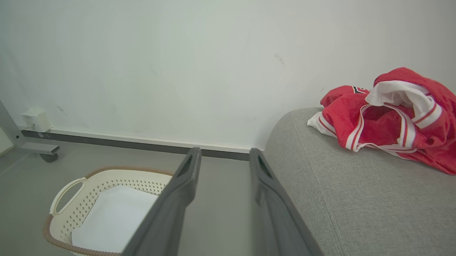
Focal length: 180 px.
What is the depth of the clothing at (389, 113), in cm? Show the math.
Real span ≈ 13.5 cm
Endpoints: (381, 149), (400, 67)
Apparent span = √((400 − 381)² + (149 − 67)²) = 84 px
Distance = focal length × real span / apparent span = 180 × 13.5 / 84 = 28.9 cm
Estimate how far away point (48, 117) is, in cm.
78.8
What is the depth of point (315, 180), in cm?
28.7
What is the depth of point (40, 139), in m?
0.836
